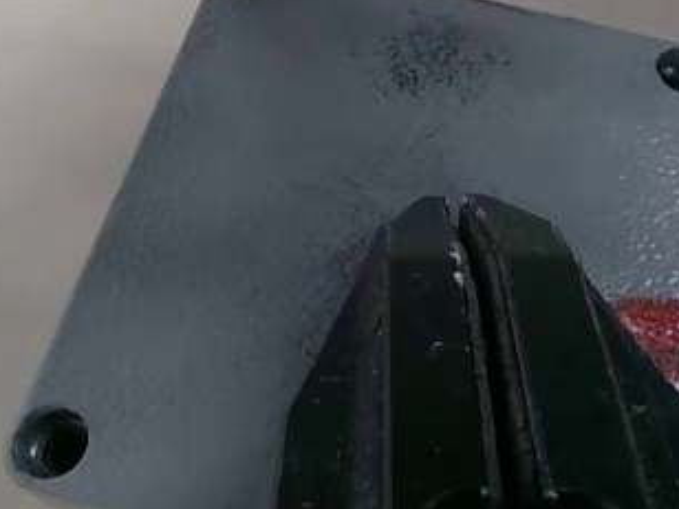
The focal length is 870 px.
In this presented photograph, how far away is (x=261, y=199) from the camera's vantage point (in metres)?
0.107

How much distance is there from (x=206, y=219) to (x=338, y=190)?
1.6cm

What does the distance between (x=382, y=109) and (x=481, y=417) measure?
0.185 feet

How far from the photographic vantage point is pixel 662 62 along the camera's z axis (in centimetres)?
11.7

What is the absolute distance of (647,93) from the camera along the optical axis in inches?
4.44

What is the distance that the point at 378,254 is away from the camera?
85 millimetres

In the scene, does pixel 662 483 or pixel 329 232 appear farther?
pixel 329 232

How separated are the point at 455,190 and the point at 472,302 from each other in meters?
0.032

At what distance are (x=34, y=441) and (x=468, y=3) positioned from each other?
0.078 metres

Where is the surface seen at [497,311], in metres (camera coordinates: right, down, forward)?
(0.013, 0.005, 0.074)

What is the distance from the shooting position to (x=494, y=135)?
0.110 metres

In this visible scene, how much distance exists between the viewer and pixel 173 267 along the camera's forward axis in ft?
0.339

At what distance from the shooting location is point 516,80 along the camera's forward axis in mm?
113

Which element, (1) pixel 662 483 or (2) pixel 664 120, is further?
(2) pixel 664 120

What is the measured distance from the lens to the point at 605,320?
0.072 m

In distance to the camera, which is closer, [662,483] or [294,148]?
[662,483]

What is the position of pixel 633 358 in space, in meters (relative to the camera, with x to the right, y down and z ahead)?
(0.024, 0.008, 0.070)

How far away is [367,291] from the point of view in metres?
0.082

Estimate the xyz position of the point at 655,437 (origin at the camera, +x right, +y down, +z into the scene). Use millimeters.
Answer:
(23, 13, 64)

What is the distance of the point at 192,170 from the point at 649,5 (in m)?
0.128
